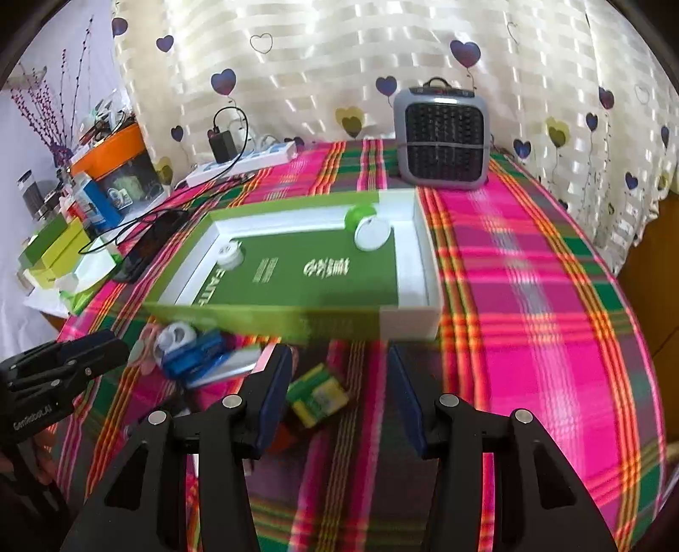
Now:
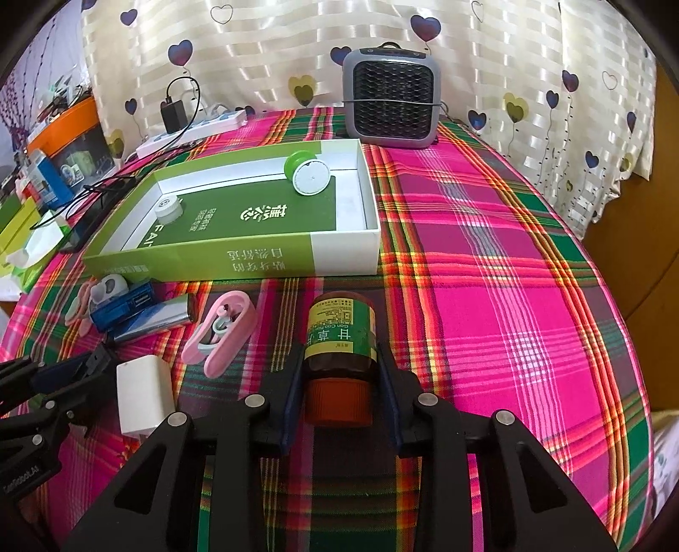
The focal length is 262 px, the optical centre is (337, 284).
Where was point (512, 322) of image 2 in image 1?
[550, 382]
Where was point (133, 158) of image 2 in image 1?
[183, 185]
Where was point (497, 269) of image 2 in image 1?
[542, 327]
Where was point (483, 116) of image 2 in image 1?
[527, 144]
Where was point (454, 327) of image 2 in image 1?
[500, 391]
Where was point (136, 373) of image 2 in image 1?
hidden
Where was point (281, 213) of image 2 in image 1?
[344, 270]
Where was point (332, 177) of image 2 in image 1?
[391, 230]
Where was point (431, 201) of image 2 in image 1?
[484, 255]
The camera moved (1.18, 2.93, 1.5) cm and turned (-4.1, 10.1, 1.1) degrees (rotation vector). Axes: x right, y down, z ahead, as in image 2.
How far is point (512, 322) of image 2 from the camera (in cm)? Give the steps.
Match in image 1: (550, 382)
Lens distortion: too large to triangulate
Estimated depth ≈ 13.3 cm
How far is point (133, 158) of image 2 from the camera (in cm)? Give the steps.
Match in image 1: (183, 185)
Lens distortion: too large to triangulate
Estimated depth ≈ 41.4 cm
